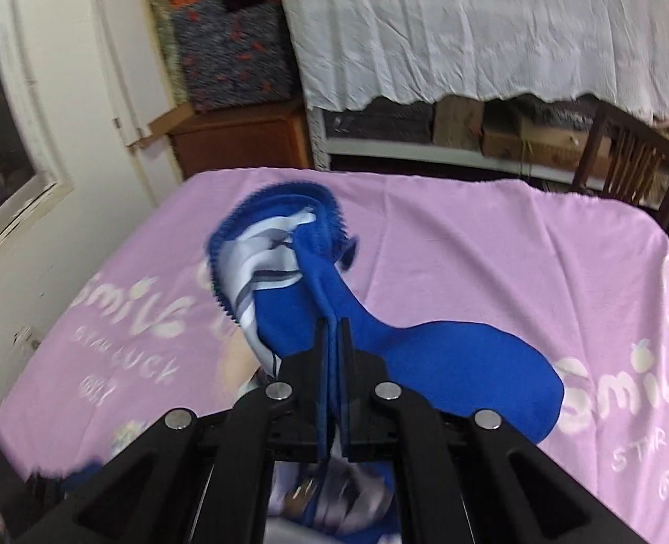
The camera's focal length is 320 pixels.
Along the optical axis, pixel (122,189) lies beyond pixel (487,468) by 38.9in.
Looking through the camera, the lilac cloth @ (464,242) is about 13.6in away.
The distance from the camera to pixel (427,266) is 13.4in.
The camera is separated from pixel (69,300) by 34.3in.
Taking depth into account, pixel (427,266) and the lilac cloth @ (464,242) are 2.2in apart.
